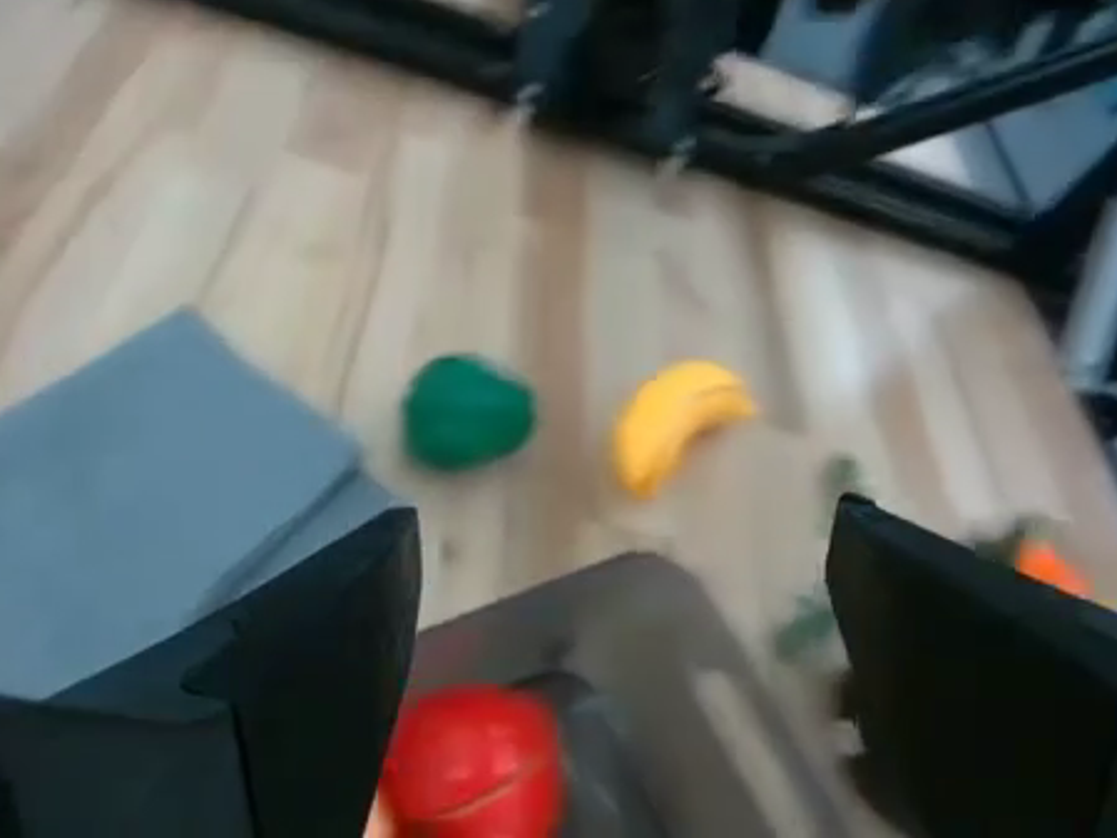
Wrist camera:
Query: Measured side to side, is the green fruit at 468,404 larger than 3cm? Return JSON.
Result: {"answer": true}
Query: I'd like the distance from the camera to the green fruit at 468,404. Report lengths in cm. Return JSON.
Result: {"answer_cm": 32.3}
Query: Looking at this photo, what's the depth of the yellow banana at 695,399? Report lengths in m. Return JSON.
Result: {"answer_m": 0.386}
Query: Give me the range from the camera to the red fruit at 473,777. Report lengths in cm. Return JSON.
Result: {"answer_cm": 22.7}
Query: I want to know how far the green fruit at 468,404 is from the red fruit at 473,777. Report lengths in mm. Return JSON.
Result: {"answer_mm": 143}
